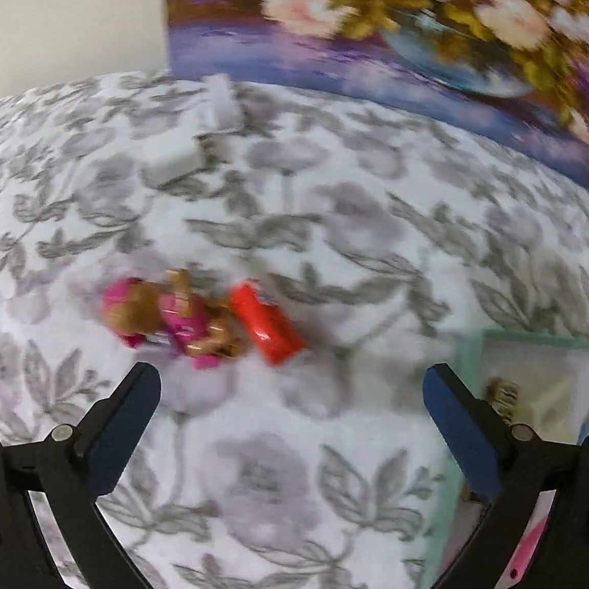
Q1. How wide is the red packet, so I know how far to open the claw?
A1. 2.3 centimeters

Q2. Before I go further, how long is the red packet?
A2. 5.0 centimeters

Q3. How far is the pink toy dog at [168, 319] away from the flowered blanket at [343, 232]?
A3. 12.2 centimeters

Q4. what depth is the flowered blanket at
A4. 20.5 centimeters

